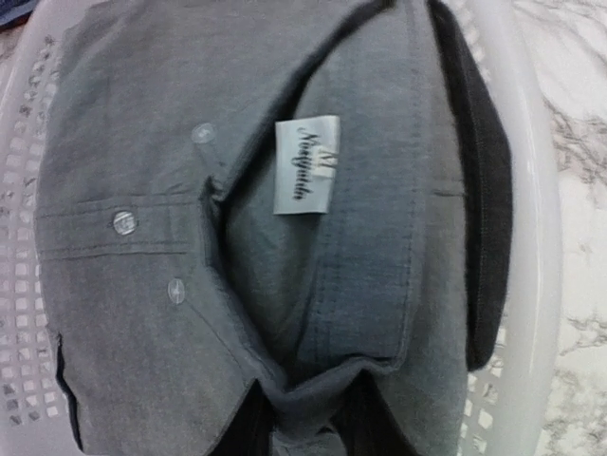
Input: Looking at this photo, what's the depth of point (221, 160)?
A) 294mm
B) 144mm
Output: B
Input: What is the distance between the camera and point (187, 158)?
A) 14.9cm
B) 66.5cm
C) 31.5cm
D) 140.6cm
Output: A
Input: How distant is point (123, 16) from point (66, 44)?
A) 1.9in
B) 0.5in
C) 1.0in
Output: A
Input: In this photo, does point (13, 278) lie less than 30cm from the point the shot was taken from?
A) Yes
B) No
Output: A
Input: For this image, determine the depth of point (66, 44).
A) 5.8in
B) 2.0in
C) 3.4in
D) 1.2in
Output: A
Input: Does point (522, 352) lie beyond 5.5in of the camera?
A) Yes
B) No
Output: B
